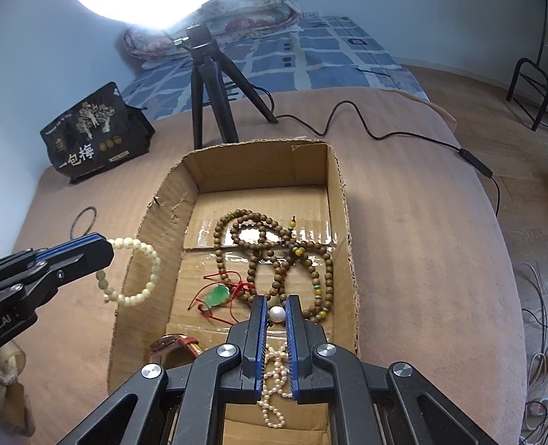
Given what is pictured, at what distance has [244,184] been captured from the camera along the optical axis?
27.9cm

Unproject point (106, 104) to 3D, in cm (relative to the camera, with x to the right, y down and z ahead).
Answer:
(-28.4, -20.8, 31.3)

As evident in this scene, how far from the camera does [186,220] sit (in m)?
0.265

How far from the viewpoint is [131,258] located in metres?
0.187

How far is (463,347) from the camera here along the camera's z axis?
0.151m

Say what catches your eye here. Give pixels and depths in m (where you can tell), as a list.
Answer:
- pale bead bracelet [137,270]
- single white pearl [277,315]: 0.121 m
- pearl strand [275,378]
- cardboard box [153,214]: 0.221 m
- brown wooden bead necklace [265,246]

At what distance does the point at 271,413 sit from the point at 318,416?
3.7cm

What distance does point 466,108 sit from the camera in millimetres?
849

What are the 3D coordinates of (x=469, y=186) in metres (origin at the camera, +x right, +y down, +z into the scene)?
(0.257, -0.053, 0.245)

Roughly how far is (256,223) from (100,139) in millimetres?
354

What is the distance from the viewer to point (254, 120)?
0.379 meters

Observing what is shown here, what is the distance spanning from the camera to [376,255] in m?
0.217

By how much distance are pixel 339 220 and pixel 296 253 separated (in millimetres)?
47

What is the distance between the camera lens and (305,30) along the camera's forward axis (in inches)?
29.93

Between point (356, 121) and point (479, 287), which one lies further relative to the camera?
point (356, 121)

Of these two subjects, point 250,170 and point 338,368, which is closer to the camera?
point 338,368

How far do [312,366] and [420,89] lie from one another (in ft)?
1.818
